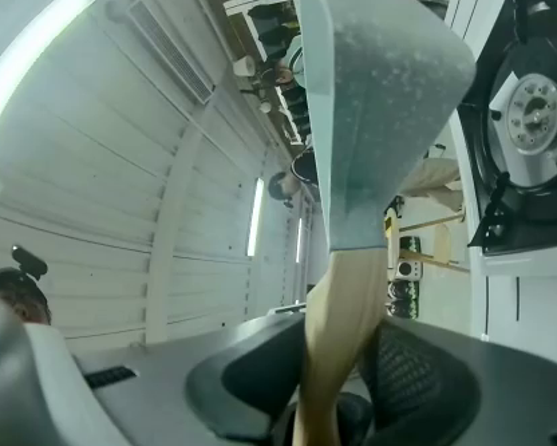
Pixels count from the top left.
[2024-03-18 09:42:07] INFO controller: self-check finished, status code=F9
Find the depth of the spot at pixel 374,103. In m, please. Just the number.
Answer:
0.06
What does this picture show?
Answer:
A sideways wrist-camera view shows a gripper holding a utensil with a pale blue-green head, next to a stove in a room with a white panelled ceiling and strip lights.
Checking: how far is the spot at pixel 374,103 from the handle at pixel 335,344 (m)? Just the number.
Answer:
0.09
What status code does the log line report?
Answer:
The log line reports status code F9.
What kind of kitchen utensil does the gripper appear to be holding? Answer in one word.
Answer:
Spatula
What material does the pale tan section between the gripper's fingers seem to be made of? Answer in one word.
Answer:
Wood
At what distance from the camera does the spot at pixel 149,210 appear (m)? Just the number.
Answer:
1.84
